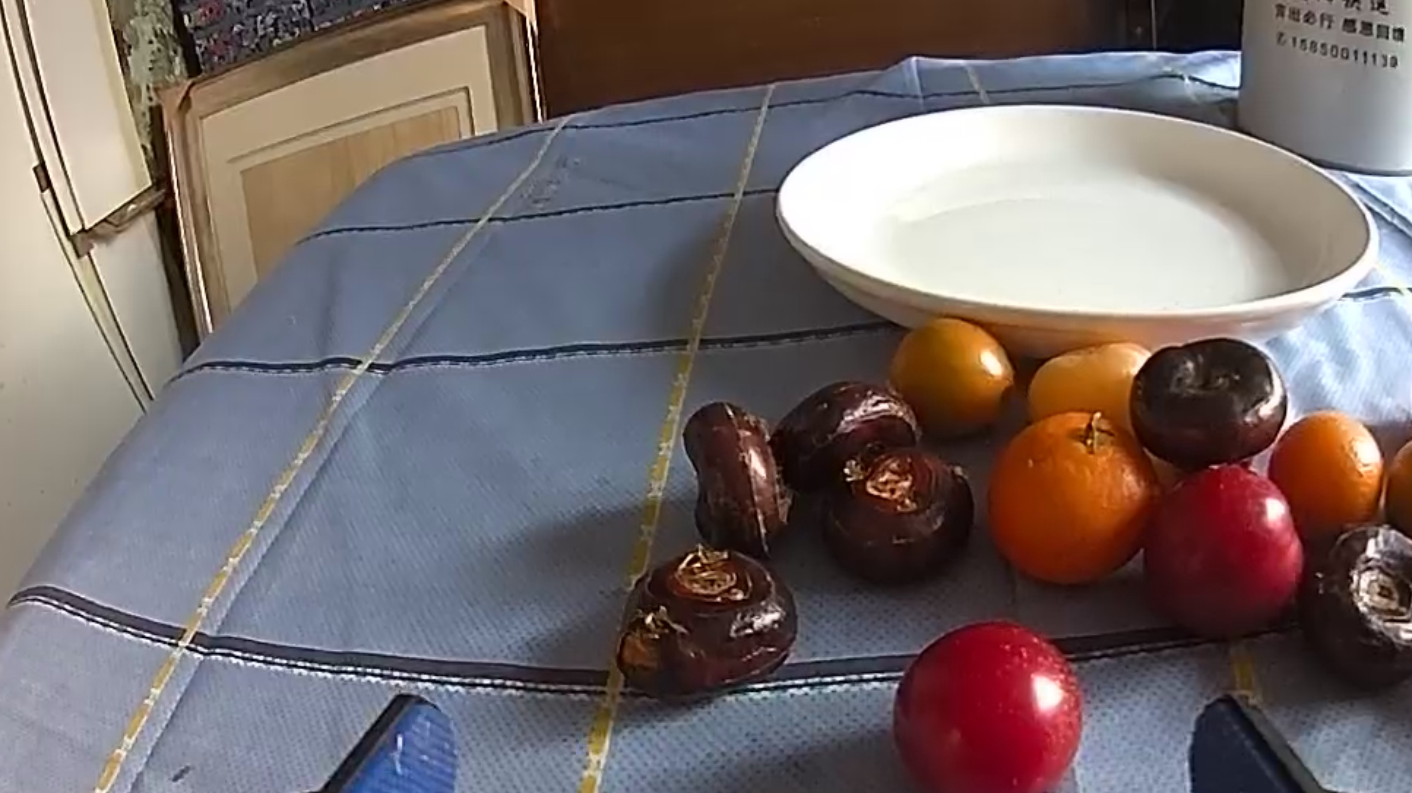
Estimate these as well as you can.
Input: In terms of width, is the orange at 1072,491 smaller than 80 mm?
Options: No | Yes
Output: Yes
Input: Would getting the white plate at 1064,228 to the orange at 1072,491 involve moving it closer to the camera or farther from the camera?
Options: closer | farther
Output: closer
Input: Relative to the photo, should the red fruit at 991,716 be pushed down or up so it arrives at the orange at 1072,491?
Options: down | up
Output: up
